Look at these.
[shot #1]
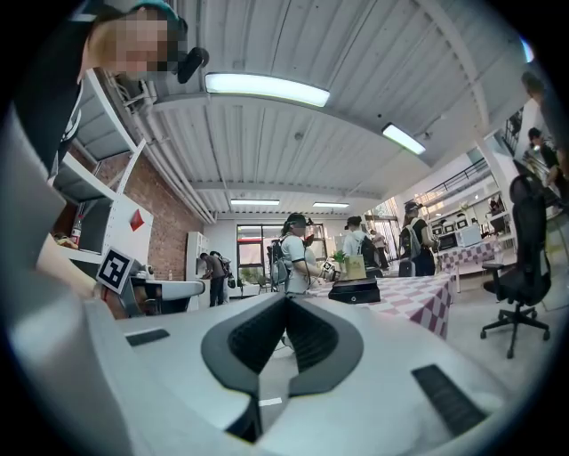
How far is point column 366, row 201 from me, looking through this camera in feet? 14.6
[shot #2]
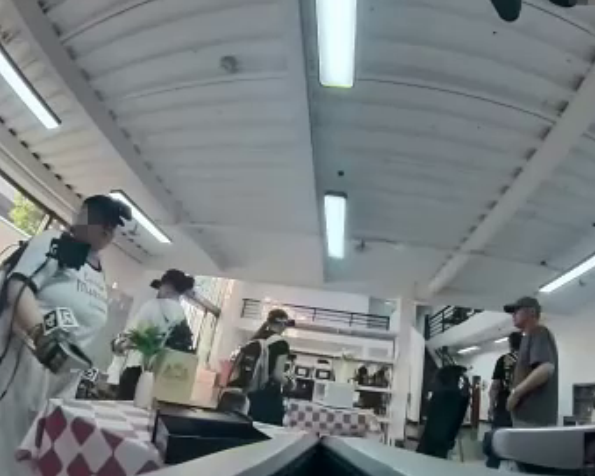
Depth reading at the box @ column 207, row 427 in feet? 1.7
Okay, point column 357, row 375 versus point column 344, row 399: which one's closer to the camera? point column 344, row 399
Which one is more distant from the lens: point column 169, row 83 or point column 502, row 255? point column 502, row 255
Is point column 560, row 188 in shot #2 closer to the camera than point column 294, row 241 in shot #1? No
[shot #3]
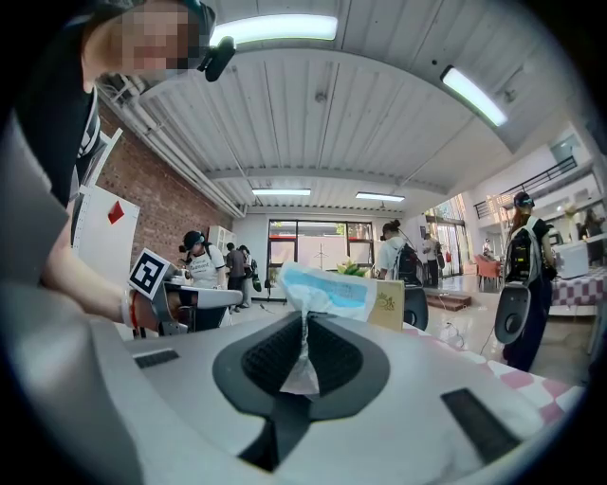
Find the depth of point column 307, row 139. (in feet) 6.4
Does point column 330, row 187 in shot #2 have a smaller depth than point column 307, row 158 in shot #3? No
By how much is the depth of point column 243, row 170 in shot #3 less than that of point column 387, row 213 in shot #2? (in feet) 1.6
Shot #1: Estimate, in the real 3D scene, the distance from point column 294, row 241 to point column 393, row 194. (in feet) 14.5
